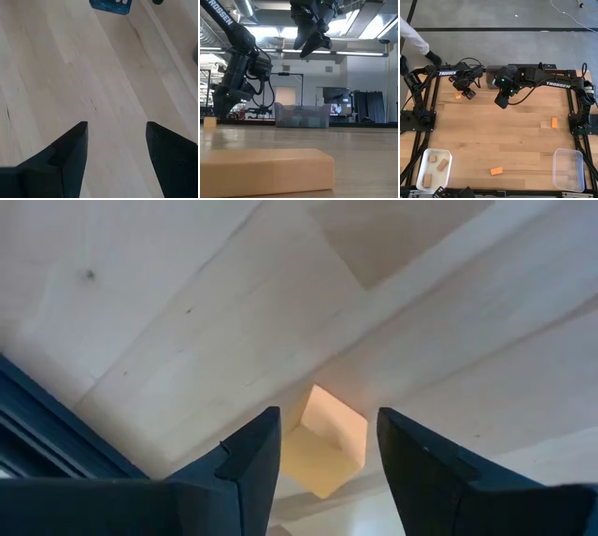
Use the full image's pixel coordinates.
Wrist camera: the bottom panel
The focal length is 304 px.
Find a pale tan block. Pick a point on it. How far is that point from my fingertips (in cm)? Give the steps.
Where the fingertips would meet: pixel (329, 424), depth ≈ 11.0 cm
Pale tan block: pixel (321, 444), depth ≈ 11.1 cm
Forward = object depth - fingertip depth = 11.1 - 11.0 = 0.1 cm
Right of the fingertips ≈ -0.3 cm
Down from the fingertips ≈ 0.8 cm
Straight-line distance = √(forward² + right² + down²) = √(0.1² + (-0.3)² + 0.8²) = 0.9 cm
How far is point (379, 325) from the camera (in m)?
0.115
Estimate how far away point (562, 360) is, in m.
0.105
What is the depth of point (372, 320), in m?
0.114
